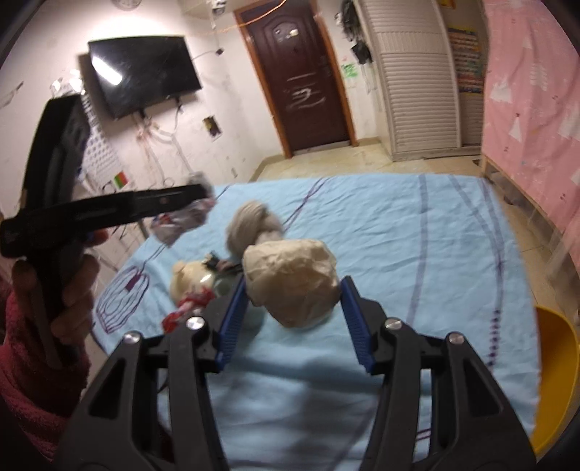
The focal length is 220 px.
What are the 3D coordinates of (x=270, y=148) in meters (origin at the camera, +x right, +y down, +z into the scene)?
(-0.286, -1.018, 2.694)

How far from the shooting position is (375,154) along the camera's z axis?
215.2 cm

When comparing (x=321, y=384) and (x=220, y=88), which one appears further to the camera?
(x=220, y=88)

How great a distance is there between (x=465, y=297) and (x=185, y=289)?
27.5 cm

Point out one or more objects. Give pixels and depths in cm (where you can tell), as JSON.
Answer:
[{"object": "paper ball", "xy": [292, 283], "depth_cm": 10.2}, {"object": "yellow bin", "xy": [556, 377]}]

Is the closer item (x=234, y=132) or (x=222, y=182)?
(x=222, y=182)

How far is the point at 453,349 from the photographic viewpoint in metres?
0.055

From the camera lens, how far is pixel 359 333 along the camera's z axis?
0.257 ft

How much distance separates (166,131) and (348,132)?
6.602 feet

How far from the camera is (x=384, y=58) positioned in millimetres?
1329

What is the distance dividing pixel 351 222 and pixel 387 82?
186.3 cm

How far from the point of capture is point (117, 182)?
85.9 cm

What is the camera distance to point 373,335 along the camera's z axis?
71 millimetres

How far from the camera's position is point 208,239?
0.320 m

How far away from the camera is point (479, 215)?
0.191 metres

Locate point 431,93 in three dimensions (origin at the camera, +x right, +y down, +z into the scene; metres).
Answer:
(1.218, -1.188, 1.417)

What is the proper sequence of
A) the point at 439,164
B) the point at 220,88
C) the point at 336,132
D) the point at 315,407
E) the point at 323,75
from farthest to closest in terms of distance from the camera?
the point at 336,132 → the point at 323,75 → the point at 220,88 → the point at 439,164 → the point at 315,407

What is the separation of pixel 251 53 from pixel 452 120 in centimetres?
222.5
